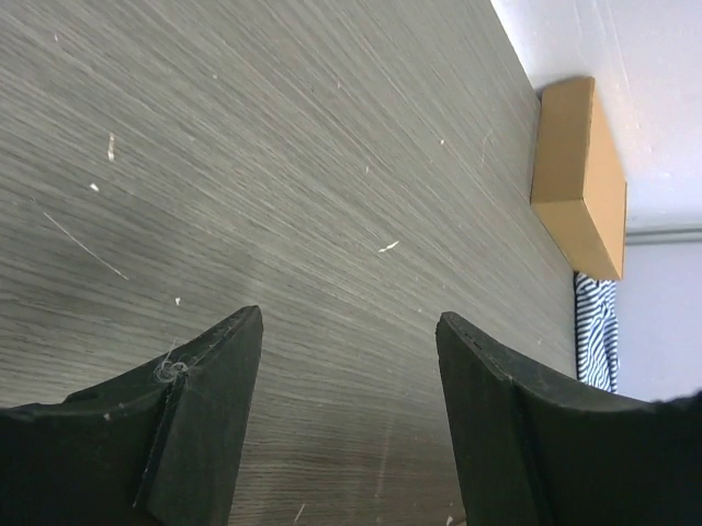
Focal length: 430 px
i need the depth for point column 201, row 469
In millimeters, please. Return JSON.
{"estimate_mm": 92}
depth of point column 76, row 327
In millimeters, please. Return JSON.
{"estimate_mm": 156}
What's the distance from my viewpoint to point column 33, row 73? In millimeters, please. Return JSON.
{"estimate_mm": 148}
